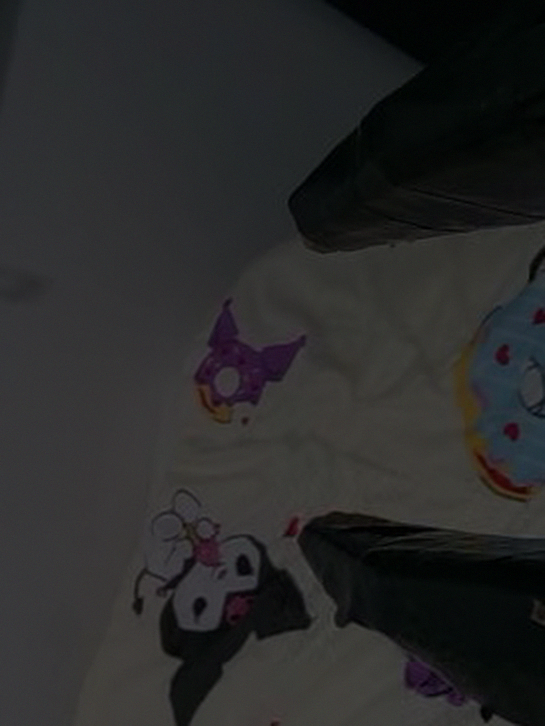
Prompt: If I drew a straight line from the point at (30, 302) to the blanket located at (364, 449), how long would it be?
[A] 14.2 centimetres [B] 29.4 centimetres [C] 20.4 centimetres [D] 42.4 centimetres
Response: [D] 42.4 centimetres

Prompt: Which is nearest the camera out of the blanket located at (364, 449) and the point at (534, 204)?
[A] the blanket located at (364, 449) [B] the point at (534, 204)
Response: [B] the point at (534, 204)

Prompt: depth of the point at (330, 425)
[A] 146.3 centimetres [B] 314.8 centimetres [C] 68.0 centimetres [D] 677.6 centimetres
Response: [C] 68.0 centimetres

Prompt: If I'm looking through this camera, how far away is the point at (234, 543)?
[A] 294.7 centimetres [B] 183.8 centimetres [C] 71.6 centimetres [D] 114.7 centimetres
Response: [C] 71.6 centimetres

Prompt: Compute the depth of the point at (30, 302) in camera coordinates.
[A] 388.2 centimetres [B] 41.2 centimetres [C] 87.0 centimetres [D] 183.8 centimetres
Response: [C] 87.0 centimetres

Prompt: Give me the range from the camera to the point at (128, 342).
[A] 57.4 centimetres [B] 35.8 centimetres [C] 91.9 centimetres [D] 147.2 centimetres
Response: [C] 91.9 centimetres

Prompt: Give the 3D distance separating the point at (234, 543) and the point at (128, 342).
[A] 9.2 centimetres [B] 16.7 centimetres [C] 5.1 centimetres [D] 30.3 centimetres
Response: [D] 30.3 centimetres

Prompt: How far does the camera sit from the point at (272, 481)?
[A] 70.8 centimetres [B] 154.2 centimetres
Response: [A] 70.8 centimetres

